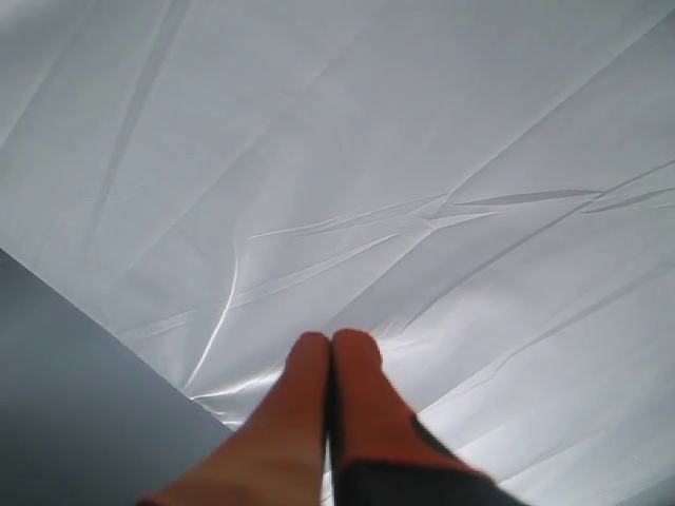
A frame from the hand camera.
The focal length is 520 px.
### How far away does the spot at (390, 37) sit from the point where this was shot? Say it as you would aloud.
sixty-two centimetres

### How far away does the backdrop at (422, 127) sit from the point where this was shot? Say it as you would aloud.
sixty-eight centimetres

### How far away does the spot at (473, 65) sit from the point where this was shot? Say it as you would aloud.
sixty-three centimetres

